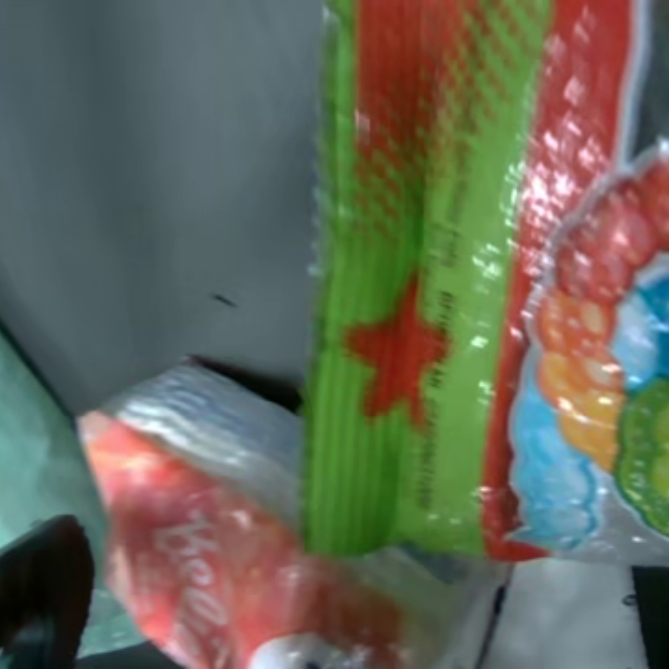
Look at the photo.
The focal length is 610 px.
Operator: Which way and how far, horizontally and vertically, to line the fingers up with the Haribo bag seen at x=634, y=378 (millimeters)?
Robot: right 26, up 44
